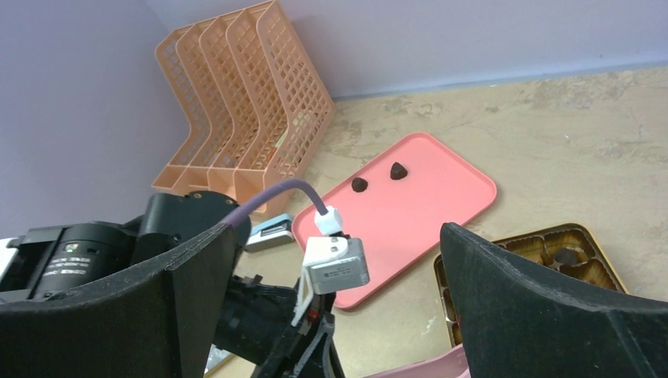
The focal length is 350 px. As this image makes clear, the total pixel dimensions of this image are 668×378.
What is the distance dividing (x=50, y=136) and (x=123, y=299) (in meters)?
0.822

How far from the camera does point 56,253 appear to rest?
0.246 m

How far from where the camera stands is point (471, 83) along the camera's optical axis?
2.281ft

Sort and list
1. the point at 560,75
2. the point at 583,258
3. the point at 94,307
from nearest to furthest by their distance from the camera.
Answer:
the point at 94,307 < the point at 583,258 < the point at 560,75

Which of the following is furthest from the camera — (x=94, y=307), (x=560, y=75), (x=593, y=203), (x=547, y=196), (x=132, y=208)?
(x=132, y=208)

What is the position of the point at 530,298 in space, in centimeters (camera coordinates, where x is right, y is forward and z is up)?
(4.4, 7.8, -2.5)

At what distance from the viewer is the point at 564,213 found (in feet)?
1.515

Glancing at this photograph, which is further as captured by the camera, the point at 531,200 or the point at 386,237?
the point at 386,237

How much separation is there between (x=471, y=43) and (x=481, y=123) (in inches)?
6.30

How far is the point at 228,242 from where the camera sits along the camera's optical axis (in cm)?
14.1

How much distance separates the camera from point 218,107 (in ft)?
2.948

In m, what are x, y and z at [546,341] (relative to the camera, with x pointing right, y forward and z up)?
(0.045, 0.072, -0.032)

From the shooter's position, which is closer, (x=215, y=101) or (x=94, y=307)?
(x=94, y=307)

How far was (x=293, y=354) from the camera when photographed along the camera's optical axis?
0.270 meters

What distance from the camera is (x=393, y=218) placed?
0.572m

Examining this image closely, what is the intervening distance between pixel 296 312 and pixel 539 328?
8.41 inches

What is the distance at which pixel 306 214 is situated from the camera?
0.659m

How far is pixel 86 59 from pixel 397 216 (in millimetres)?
729

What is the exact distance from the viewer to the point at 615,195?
449 millimetres

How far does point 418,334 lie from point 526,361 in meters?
0.403

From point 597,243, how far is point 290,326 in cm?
33.9

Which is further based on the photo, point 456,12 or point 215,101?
point 215,101

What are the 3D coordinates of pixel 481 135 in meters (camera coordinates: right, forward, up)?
(0.254, 0.602, 0.093)
